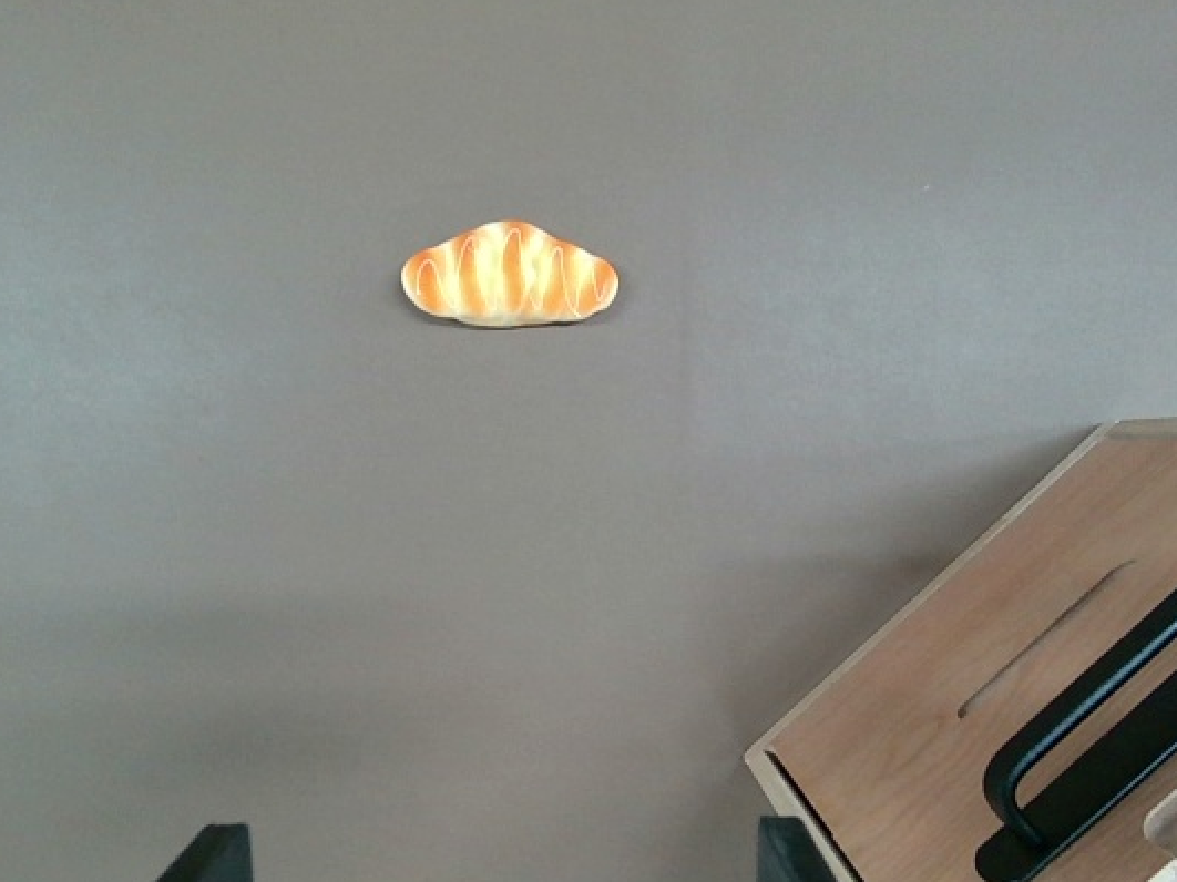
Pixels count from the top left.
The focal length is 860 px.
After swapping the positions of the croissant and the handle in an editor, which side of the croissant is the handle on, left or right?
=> Left
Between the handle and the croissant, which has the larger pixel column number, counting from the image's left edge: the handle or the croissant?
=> The handle
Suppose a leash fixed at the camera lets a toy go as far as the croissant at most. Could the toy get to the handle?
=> Yes
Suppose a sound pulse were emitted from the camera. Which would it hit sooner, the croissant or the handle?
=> The handle
